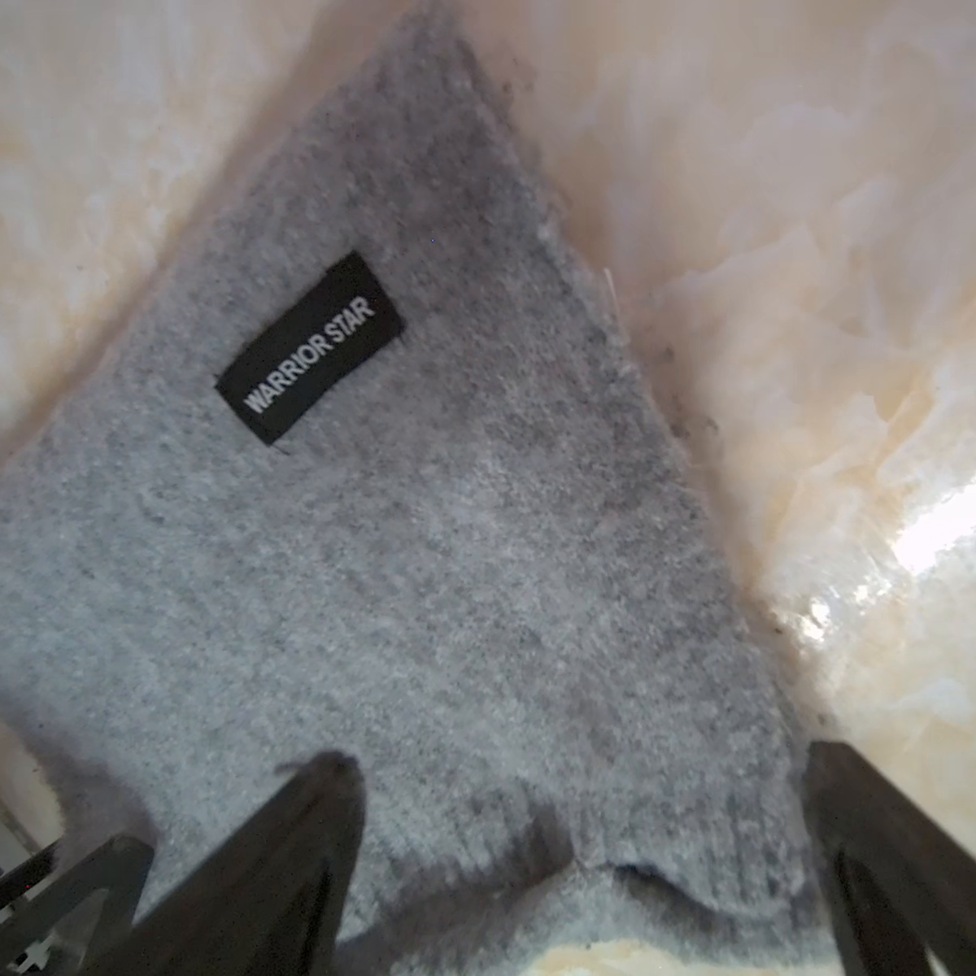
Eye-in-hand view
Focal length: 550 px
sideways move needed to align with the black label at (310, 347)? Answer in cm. About 6.9 cm left.
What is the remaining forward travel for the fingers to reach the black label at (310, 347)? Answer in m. Looks like 0.081 m.
